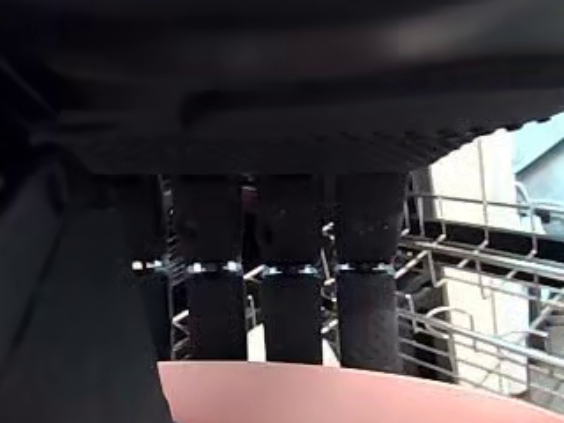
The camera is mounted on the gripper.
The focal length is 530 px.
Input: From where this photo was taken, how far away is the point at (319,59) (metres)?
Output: That's 0.058 metres.
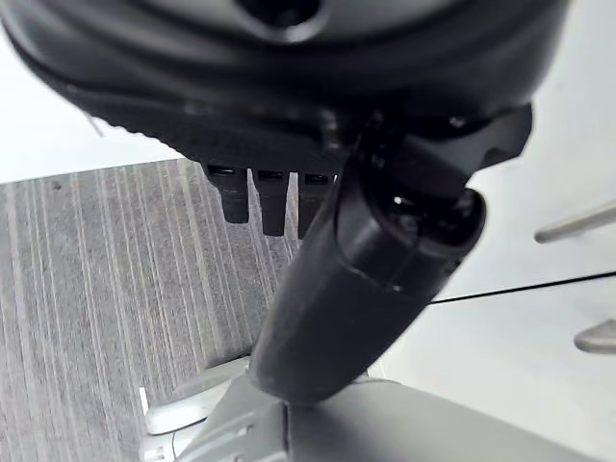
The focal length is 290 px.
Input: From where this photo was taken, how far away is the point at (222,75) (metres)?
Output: That's 0.048 metres.
